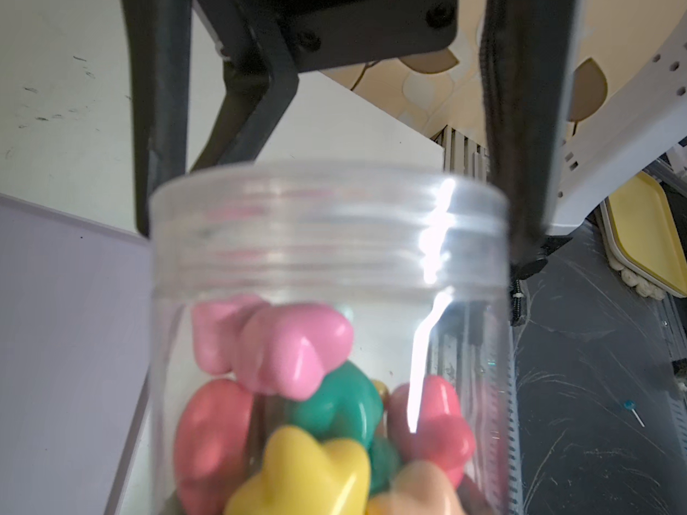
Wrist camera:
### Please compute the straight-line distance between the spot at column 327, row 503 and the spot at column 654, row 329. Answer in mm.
Around 870 mm, point to point.

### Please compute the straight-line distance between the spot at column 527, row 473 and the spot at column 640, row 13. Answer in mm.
Around 598 mm, point to point.

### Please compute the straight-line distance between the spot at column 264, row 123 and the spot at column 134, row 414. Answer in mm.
Around 271 mm, point to point.

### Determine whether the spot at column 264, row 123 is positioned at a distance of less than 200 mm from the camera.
yep

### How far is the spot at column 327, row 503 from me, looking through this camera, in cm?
5.2 cm, roughly.

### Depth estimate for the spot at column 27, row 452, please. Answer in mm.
Depth: 244 mm.

